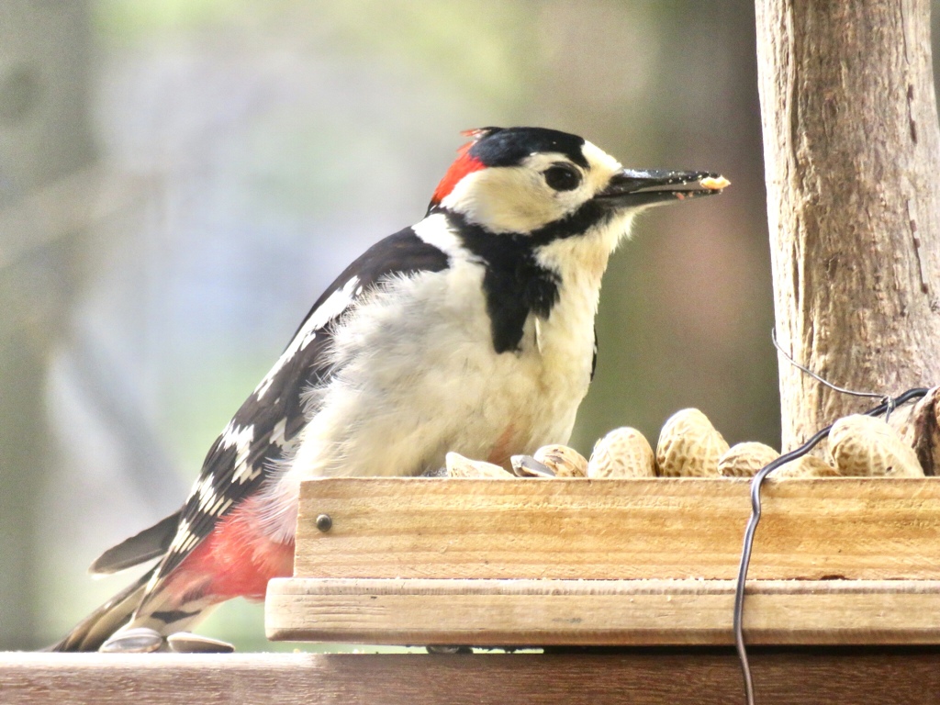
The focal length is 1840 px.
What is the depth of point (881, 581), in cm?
39.8
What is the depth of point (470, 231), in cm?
55.6
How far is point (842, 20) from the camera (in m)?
0.515
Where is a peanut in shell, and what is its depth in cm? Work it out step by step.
Pixel: (871, 449)
Edge pixels: (829, 432), (923, 471)
Size in the image = √((923 − 829)² + (471 − 432)²) = 102 px
Actual size ≈ 2.3 cm
Distance = focal length × actual size ÷ size in the image = 1840 × 2.3 ÷ 102 = 41.5 cm
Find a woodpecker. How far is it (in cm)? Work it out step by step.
Pixel: (404, 366)
Edge pixels: (56, 649), (714, 173)
Size in the image = √((714 − 56)² + (649 − 173)²) = 812 px
Actual size ≈ 24.2 cm
Distance = focal length × actual size ÷ size in the image = 1840 × 24.2 ÷ 812 = 54.8 cm
